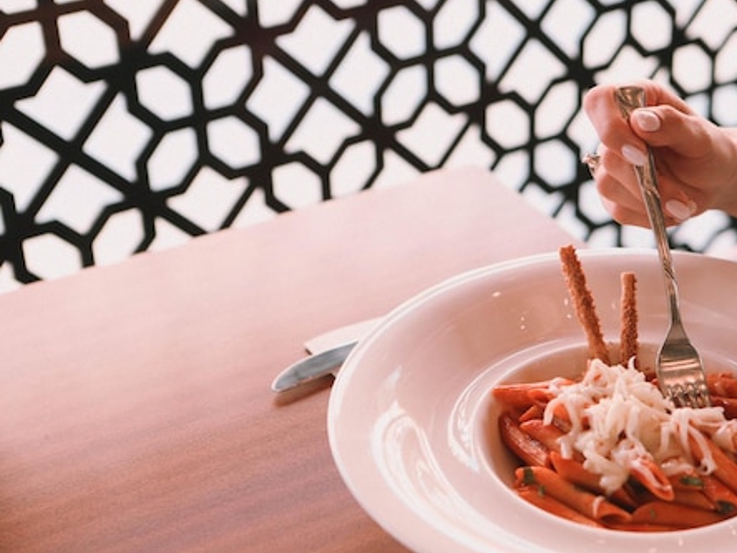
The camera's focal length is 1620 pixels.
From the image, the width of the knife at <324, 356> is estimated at 0.8 inches.
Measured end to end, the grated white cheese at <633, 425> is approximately 3.4 inches.
